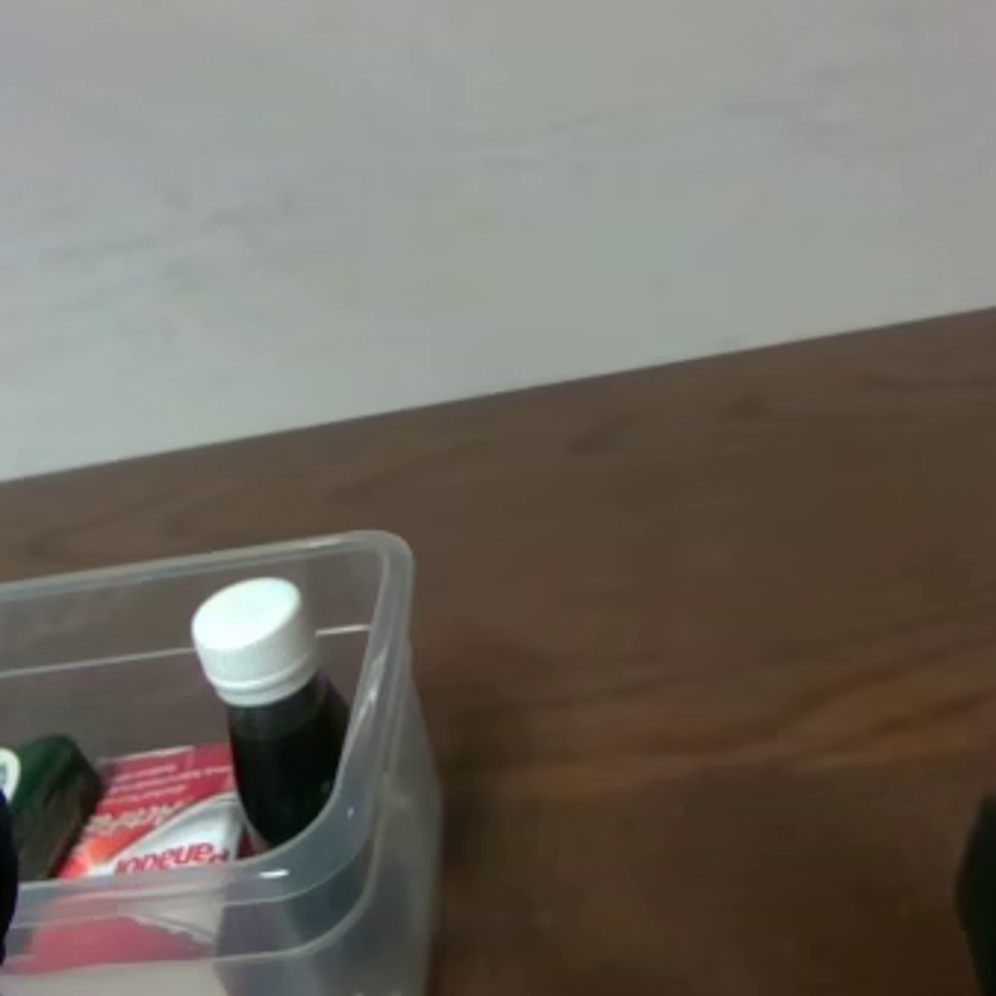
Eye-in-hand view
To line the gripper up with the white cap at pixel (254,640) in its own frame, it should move 5.8 cm left and 5.5 cm down.
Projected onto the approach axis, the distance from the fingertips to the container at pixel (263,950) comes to 7.8 cm.
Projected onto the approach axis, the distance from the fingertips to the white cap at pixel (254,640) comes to 12.9 cm.
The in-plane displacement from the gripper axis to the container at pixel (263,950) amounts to 4.9 cm left and 10.3 cm down.
